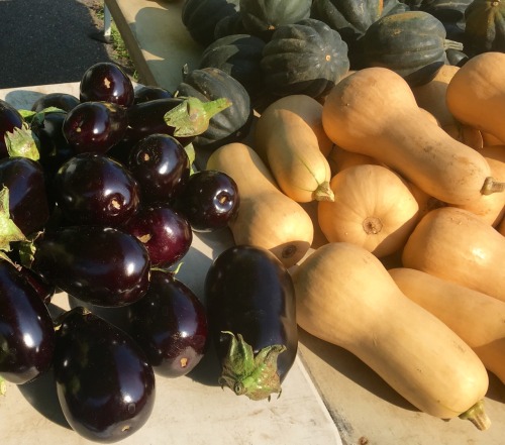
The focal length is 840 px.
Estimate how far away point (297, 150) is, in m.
1.021
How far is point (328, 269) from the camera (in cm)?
89.4
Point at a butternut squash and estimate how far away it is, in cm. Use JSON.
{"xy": [387, 331], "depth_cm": 87.7}
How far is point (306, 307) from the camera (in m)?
0.898
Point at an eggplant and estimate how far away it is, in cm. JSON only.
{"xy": [253, 320], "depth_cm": 80.4}
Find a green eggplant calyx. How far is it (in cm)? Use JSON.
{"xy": [250, 369], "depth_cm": 76.6}
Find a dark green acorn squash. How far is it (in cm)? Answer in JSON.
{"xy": [407, 45], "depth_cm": 117.9}
